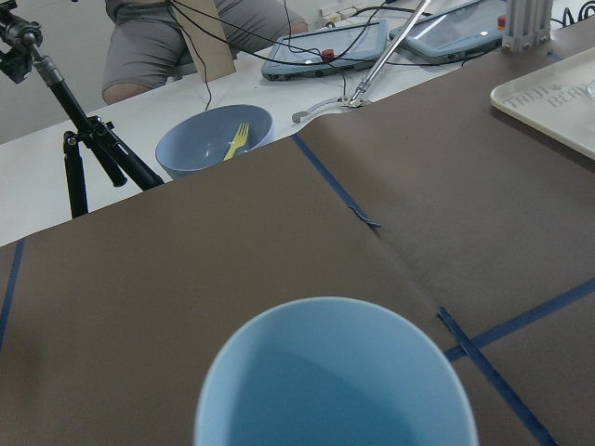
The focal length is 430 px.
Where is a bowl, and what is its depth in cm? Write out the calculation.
Location: (195, 146)
Edges: (156, 158), (270, 114)
Span in pixels = √((270 − 156)² + (158 − 114)²) = 122 px
True span ≈ 19.4 cm
Depth = focal length × true span / span in pixels = 430 × 19.4 / 122 = 68.4 cm
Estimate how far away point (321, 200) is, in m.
0.504
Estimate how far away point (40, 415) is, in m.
0.370
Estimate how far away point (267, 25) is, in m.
1.289
